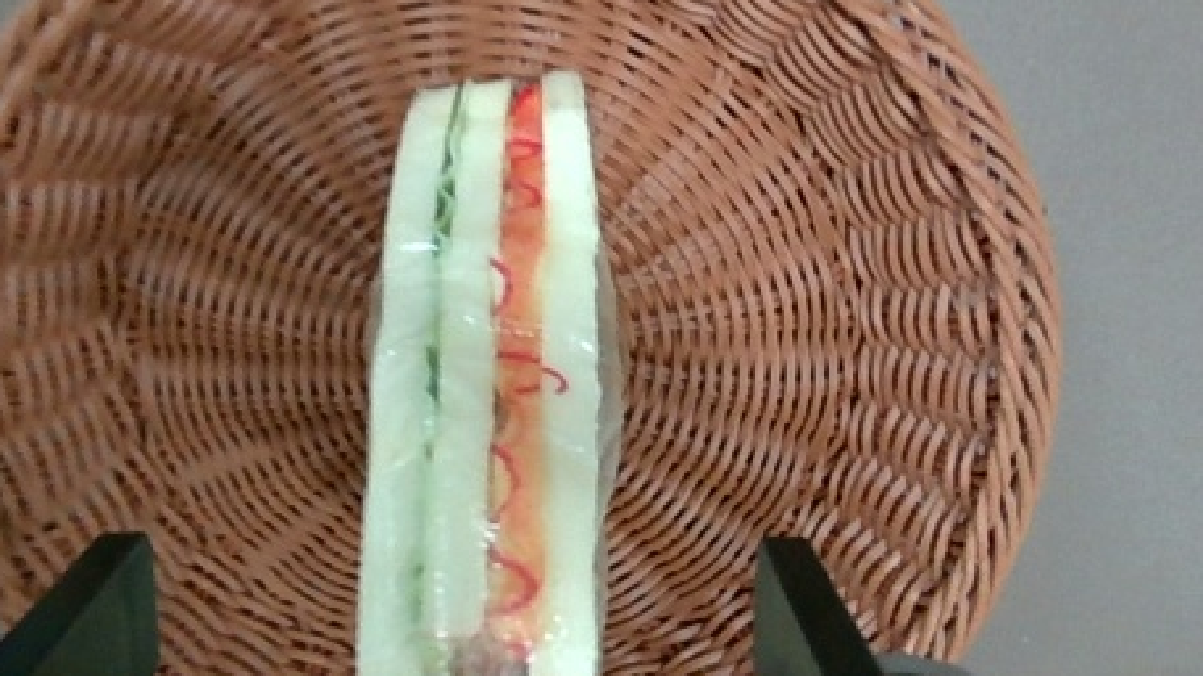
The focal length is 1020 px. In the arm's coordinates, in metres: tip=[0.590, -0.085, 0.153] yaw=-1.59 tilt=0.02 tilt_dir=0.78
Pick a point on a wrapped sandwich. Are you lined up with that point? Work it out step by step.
Wrapped sandwich: at (480, 424)
Going straight down, the gripper lands at: (480, 448)
Offset right in the image ≈ 0.000 m
Offset up in the image ≈ 0.004 m
Image right, in the arm's axes = (cos(yaw), sin(yaw)) = (cos(-1.59), sin(-1.59)) = (-0.019, -1.000)
Image up, in the arm's axes = (-sin(yaw), cos(yaw)) = (1.000, -0.019)
Move = offset right * image right + offset up * image up = 0.000 * (-0.019, -1.000) + 0.004 * (1.000, -0.019) = (0.004, 0.000) m
Target = tip + move = (0.590, -0.085) + (0.004, 0.000) = (0.594, -0.085) m
Length of the move = sqrt(0.004^2 + 0.000^2) = 0.004 m
Lined up (within 0.02 m)? 0.004 < 0.02, so yes
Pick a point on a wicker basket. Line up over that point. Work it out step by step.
Wicker basket: at (846, 182)
Going straight down, the gripper lands at: (480, 448)
Offset right in the image ≈ 0.099 m
Offset up in the image ≈ 0.044 m
Image right, in the arm's axes = (cos(yaw), sin(yaw)) = (cos(-1.59), sin(-1.59)) = (-0.019, -1.000)
Image up, in the arm's axes = (-sin(yaw), cos(yaw)) = (1.000, -0.019)
Move = offset right * image right + offset up * image up = 0.099 * (-0.019, -1.000) + 0.044 * (1.000, -0.019) = (0.042, -0.100) m
Target = tip + move = (0.590, -0.085) + (0.042, -0.100) = (0.632, -0.185) m
Length of the move = sqrt(0.042^2 + (-0.100)^2) = 0.108 m
Already lined up (within 0.02 m)? 0.108 >= 0.02, so no
